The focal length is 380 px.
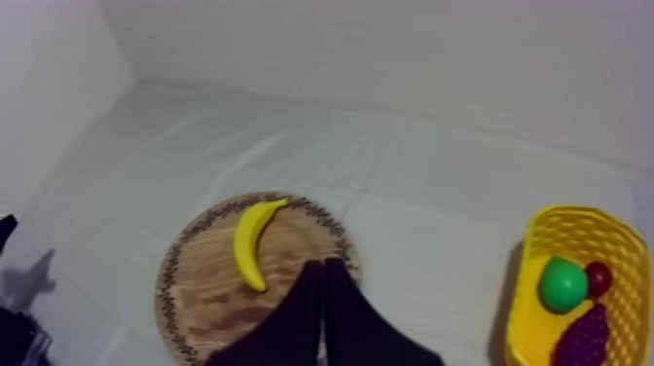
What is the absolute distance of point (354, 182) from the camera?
23.45 inches

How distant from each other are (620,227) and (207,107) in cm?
78.5

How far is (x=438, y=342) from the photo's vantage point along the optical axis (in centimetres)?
42.3

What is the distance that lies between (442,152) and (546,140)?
0.19m

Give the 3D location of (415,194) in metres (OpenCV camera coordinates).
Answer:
(0.117, 0.014, 0.566)

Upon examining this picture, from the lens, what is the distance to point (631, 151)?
0.51 metres

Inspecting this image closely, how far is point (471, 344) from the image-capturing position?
41.4cm

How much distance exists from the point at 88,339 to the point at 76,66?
2.179 feet

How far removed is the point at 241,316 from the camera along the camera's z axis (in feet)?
1.56

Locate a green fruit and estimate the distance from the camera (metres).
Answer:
(562,284), 0.384 metres

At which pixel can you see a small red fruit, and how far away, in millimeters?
(598, 278), 388 millimeters

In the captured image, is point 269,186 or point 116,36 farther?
point 116,36

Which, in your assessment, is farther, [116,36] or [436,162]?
[116,36]

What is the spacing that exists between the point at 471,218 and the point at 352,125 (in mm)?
275

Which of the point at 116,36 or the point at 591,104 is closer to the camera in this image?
the point at 591,104

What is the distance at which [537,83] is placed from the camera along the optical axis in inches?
20.46

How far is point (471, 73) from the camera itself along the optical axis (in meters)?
0.56

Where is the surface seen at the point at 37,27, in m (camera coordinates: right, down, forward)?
(-0.696, -0.364, 0.617)

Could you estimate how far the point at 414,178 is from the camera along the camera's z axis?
584mm
